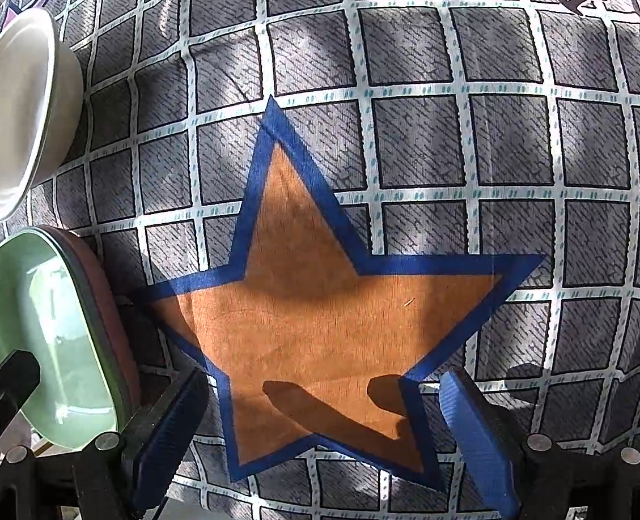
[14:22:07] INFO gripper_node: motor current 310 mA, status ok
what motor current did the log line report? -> the log reported a motor current of 310 mA.
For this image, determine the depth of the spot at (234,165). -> Roughly 18.5 cm from the viewpoint.
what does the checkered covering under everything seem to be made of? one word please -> fabric
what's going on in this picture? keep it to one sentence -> an orange star with a blue border lies on a grey checkered cloth, with some dishes at the left and black and blue gripper fingers reaching in from the bottom.
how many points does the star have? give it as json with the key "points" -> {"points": 5}
